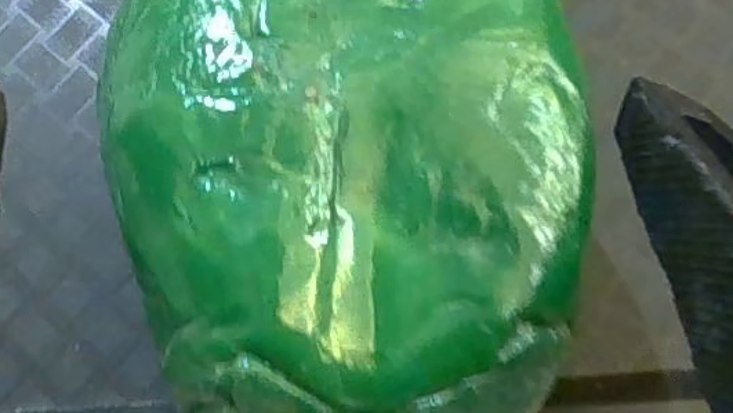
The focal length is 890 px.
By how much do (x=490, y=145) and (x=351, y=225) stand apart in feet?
0.070

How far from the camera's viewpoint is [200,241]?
12.0 cm

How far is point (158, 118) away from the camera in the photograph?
12.3cm

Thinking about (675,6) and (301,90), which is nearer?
(301,90)

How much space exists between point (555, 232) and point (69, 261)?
108 millimetres

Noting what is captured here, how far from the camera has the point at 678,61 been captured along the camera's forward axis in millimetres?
190

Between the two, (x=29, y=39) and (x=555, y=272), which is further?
(x=29, y=39)

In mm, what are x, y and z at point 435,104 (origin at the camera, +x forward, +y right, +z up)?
(122, 9, 14)

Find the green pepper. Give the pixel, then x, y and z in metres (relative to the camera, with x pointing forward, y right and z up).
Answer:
(348, 185), at (0.119, -0.003, 0.003)

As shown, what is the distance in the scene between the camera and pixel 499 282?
11.8cm

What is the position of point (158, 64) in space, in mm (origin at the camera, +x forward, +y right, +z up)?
(124, -30, 21)

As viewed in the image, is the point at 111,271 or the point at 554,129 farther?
the point at 111,271

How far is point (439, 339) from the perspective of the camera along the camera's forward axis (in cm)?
11.7

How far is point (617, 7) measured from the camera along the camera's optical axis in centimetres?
19.4

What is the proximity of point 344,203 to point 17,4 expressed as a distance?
4.91 inches

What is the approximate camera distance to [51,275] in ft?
0.599

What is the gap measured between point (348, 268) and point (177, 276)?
0.078 ft

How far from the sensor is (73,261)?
183 millimetres
